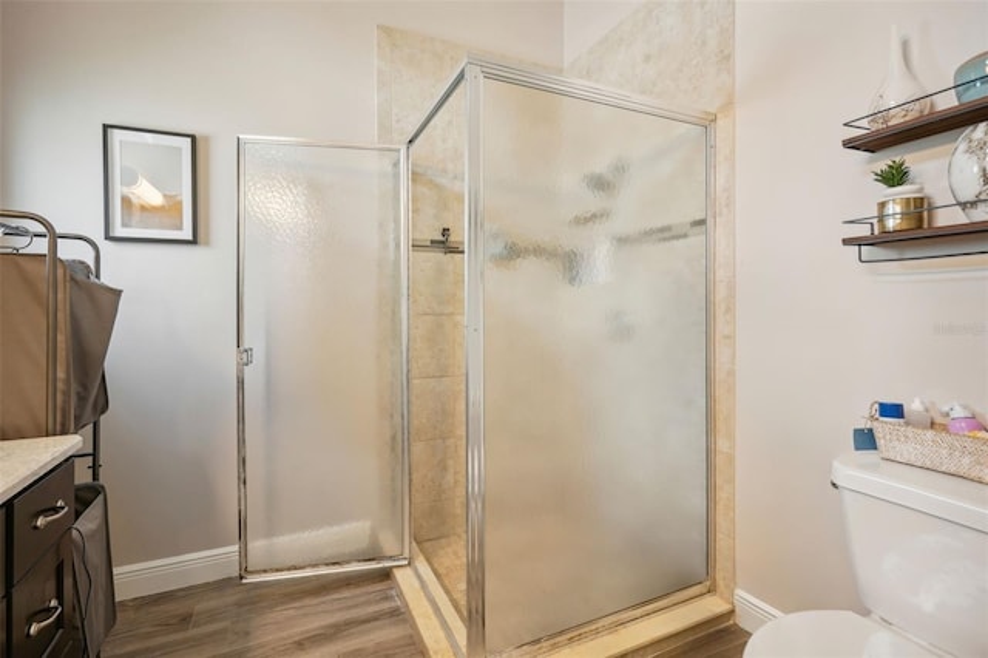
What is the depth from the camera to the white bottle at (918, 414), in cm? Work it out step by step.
Edge pixels: (918, 397), (918, 428)
Actual size across the view ≈ 7.7 cm
Apparent size = 428 - 397 = 31 px
Focal length ≈ 480 px
Distance from the camera = focal length * actual size / apparent size = 480 * 7.7 / 31 = 119.2 cm
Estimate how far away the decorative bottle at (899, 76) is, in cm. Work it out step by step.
Edge pixels: (897, 27), (868, 128)
Actual size across the view ≈ 26.6 cm
Apparent size = sqrt((897 - 868)^2 + (128 - 27)^2) = 105 px
Distance from the camera = focal length * actual size / apparent size = 480 * 26.6 / 105 = 121.6 cm
